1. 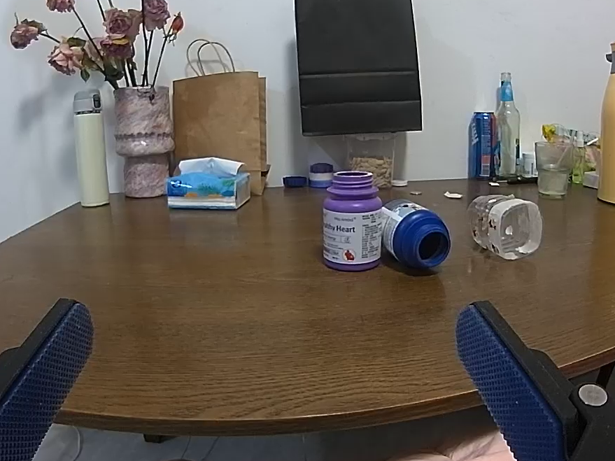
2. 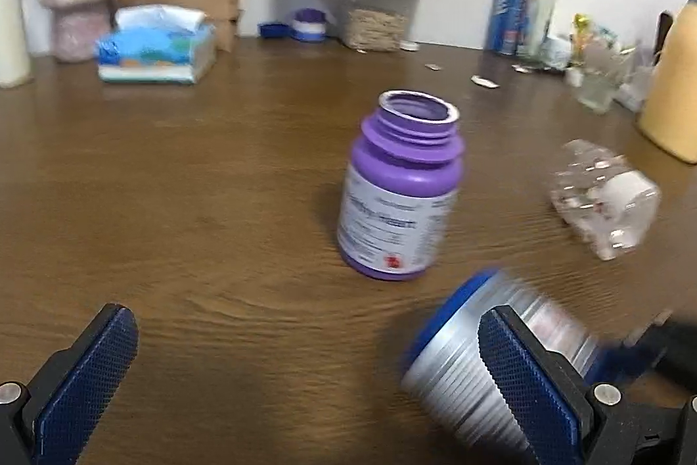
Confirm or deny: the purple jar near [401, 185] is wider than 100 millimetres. No
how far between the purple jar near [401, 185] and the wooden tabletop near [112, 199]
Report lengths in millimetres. 214
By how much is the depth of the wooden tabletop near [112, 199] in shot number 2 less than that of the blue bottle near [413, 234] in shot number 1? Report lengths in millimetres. 132
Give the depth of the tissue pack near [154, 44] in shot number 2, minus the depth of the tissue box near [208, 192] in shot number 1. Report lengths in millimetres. -320
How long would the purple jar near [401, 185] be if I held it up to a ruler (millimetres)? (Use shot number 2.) 111
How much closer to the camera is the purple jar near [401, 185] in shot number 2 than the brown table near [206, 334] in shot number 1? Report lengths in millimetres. 124
